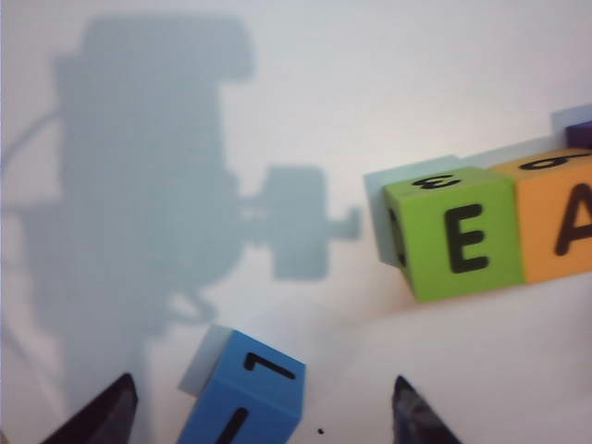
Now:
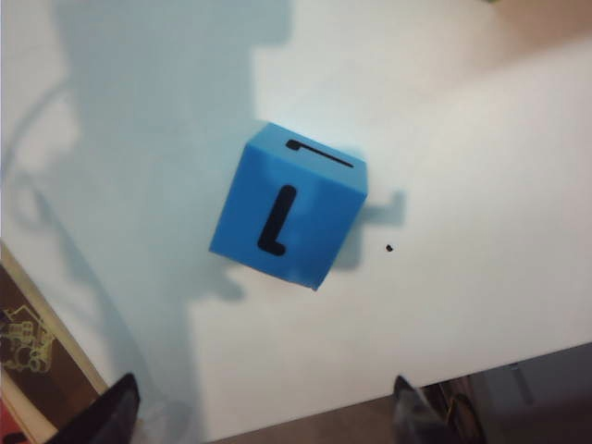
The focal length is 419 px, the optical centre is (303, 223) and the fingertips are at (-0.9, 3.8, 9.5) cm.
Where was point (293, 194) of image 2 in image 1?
[245, 415]
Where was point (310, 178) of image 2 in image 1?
[259, 405]
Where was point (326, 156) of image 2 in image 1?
[274, 369]
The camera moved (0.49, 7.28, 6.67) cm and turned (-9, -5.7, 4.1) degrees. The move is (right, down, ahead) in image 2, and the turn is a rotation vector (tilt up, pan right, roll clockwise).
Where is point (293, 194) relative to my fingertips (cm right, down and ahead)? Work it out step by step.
In image 1: (245, 415)
Lens distortion: small
Without the rotation = (245, 415) rotated by (9, 5.7, -4.1) degrees = (300, 341)
Parallax in y = 341 - 194 = 147 px
Pixels from centre = 341 - 223 = 118 px
Depth = (focal length * move down - pixels from centre * move ahead) / parallax = (419 * 7.28 - 118 * 6.67) / 147 = (3050.32 - 787.06) / 147 = 2263.26 / 147 = 15.4 cm
Right of the camera = (x - centre x) * depth / focal length = (293 - 303) * 15.4 / 419 = -0.4 cm
Down from the camera = (y - centre y) * depth / focal length = (194 - 223) * 15.4 / 419 = -1.1 cm
From the fingertips = (right, down, depth) - fingertips = (-0.4, -1.1, 15.4) - (-0.9, 3.8, 9.5) = (0.5, -4.9, 5.9) cm
Would closing now pinch that exact spot? no
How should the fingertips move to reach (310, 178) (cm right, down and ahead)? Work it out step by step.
In image 1: (259, 405)
Lens distortion: small
Without the rotation = (259, 405) rotated by (9, 5.7, -4.1) degrees = (312, 332)
Parallax in y = 332 - 178 = 154 px
Pixels from centre = 332 - 223 = 109 px
Depth = (focal length * move down - pixels from centre * move ahead) / parallax = (419 * 7.28 - 109 * 6.67) / 154 = (3050.32 - 727.03) / 154 = 2323.29 / 154 = 15.1 cm
Right of the camera = (x - centre x) * depth / focal length = (310 - 303) * 15.1 / 419 = 0.3 cm
Down from the camera = (y - centre y) * depth / focal length = (178 - 223) * 15.1 / 419 = -1.6 cm
From the fingertips = (right, down, depth) - fingertips = (0.3, -1.6, 15.1) - (-0.9, 3.8, 9.5) = (1.2, -5.4, 5.6) cm
Would closing now pinch that exact spot? no
